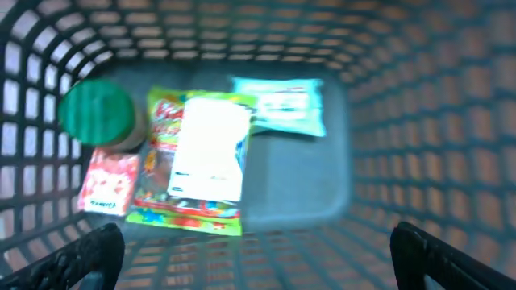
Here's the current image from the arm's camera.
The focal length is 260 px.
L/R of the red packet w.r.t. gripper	left
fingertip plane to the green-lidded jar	16.7 centimetres
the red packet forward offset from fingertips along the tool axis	18.0 centimetres
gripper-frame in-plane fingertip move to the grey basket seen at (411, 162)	right 16.4 centimetres and down 6.6 centimetres
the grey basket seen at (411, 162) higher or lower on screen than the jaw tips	higher
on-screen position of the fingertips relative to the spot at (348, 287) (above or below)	above
